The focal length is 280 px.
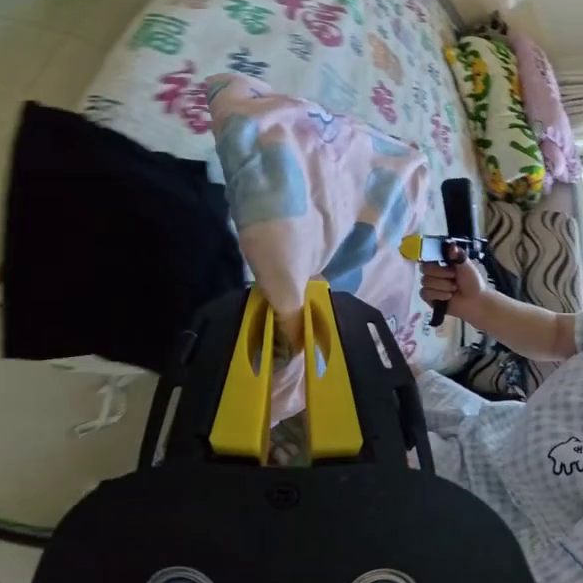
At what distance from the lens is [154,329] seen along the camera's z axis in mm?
316

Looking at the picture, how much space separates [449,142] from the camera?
40.38 inches

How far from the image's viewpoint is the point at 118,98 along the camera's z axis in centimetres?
31.2

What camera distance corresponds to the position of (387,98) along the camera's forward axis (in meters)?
0.717

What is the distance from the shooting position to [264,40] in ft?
1.460

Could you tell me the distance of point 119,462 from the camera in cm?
30.7

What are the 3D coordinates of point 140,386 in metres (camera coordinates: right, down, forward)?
(-0.199, 0.127, 0.327)

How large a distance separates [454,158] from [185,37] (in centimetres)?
118.6

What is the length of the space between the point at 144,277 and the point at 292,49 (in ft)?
1.924

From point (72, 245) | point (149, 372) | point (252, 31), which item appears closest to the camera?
point (72, 245)

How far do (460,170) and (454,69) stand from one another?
2.094ft

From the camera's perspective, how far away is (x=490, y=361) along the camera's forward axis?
1.303 meters

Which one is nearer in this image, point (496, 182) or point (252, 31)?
point (252, 31)

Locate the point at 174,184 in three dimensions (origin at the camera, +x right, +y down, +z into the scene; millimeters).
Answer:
(-152, -137, 326)

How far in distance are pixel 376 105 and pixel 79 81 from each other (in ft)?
2.429

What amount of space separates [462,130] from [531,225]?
745 mm

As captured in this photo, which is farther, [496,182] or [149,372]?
[496,182]

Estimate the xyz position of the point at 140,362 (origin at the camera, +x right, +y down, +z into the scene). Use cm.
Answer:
(-19.0, 9.2, 31.9)

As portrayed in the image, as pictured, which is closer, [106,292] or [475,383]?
[106,292]

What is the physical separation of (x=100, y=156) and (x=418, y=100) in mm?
1073

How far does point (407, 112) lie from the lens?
788 millimetres

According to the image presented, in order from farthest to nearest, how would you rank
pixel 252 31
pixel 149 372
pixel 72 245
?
pixel 252 31 > pixel 149 372 > pixel 72 245

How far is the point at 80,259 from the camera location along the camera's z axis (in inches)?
10.32
